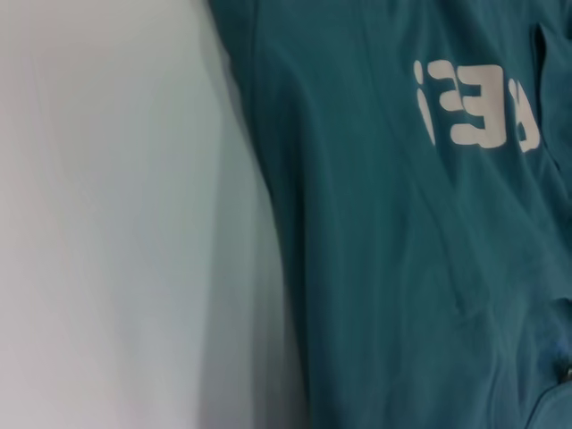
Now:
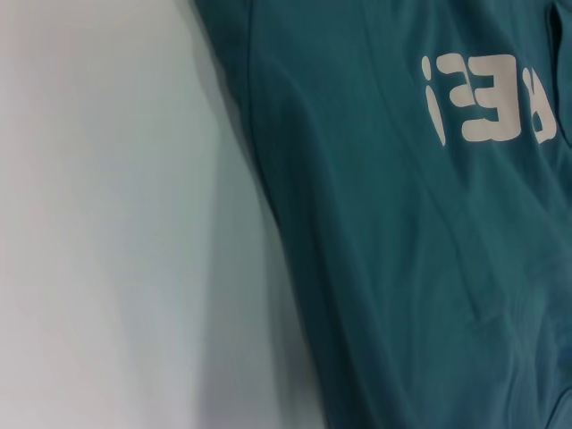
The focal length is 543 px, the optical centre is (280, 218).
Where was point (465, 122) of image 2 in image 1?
[453, 126]
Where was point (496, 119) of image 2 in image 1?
[483, 127]
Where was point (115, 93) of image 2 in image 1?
[125, 68]
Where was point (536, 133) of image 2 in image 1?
[520, 142]
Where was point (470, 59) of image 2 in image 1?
[459, 68]
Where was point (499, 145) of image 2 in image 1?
[485, 151]
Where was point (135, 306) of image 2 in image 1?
[137, 274]
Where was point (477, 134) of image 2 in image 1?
[465, 138]
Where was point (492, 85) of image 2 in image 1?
[479, 94]
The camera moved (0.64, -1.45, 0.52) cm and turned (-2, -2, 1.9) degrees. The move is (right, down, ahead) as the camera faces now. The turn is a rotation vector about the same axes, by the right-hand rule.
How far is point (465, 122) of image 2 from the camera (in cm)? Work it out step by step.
In image 1: (453, 126)
Lens distortion: small
With the camera's turn undone = (453, 126) rotated by (2, 2, -1.9) degrees = (472, 99)
Shift in y = 99 - 122 = -23 px
Pixels from centre = 99 - 218 = -119 px
Depth = (focal length × move down - pixels from centre × move ahead) / shift = (543 × (-1.45) - (-119) × 0.52) / (-23) = (-787.35 - (-61.88)) / (-23) = -725.47 / (-23) = 31.5 cm
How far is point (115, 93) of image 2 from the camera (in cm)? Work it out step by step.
In image 1: (125, 68)
Lens distortion: small
With the camera's turn undone = (125, 68) rotated by (2, 2, -1.9) degrees = (139, 54)
Shift in y = 54 - 93 = -39 px
Pixels from centre = 54 - 218 = -164 px
Depth = (focal length × move down - pixels from centre × move ahead) / shift = (543 × (-1.45) - (-164) × 0.52) / (-39) = (-787.35 - (-85.28)) / (-39) = -702.07 / (-39) = 18.0 cm
